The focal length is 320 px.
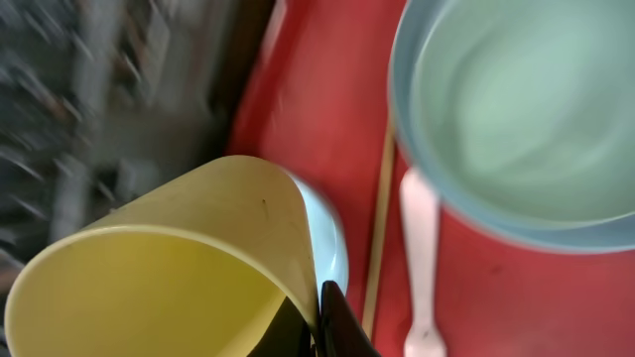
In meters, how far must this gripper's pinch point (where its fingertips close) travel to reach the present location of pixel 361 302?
0.14

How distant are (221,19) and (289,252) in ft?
0.54

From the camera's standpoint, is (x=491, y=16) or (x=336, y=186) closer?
(x=491, y=16)

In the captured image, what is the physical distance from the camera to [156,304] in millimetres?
117

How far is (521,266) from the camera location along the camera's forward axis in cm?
19.3

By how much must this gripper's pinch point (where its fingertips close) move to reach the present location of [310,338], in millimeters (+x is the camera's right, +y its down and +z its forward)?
(-1, 0, -26)

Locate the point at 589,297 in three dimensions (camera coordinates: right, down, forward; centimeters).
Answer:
(16.0, 6.9, 18.5)

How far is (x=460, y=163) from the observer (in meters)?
0.19

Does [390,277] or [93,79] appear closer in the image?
[93,79]

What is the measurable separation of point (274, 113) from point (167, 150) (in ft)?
0.24

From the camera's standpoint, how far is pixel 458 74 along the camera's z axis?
184mm

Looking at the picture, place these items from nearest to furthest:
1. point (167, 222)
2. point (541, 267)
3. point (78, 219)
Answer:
1. point (167, 222)
2. point (78, 219)
3. point (541, 267)

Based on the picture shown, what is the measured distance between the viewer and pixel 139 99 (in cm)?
16.9

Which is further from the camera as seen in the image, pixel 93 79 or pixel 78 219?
pixel 78 219

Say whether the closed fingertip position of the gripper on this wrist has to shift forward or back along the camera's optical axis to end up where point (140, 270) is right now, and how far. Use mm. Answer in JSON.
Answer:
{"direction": "forward", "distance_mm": 20}

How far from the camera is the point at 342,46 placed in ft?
0.67

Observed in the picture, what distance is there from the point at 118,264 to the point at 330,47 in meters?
0.17

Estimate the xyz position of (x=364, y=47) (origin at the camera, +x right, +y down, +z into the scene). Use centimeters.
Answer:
(3.1, -8.2, 20.1)

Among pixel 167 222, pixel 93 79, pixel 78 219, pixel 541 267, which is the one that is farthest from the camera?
pixel 541 267

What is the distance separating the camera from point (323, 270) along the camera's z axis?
0.744 feet

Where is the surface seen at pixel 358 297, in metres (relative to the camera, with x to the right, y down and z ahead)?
(0.031, 0.084, 0.227)

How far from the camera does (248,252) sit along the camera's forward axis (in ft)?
0.24

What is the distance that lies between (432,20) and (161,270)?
0.19m

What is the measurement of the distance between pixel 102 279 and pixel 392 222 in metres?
0.16

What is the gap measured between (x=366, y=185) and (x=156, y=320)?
143 millimetres

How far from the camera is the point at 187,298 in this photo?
0.13 metres

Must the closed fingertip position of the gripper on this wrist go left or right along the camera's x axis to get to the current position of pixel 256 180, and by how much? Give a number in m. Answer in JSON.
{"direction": "left", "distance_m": 0.021}
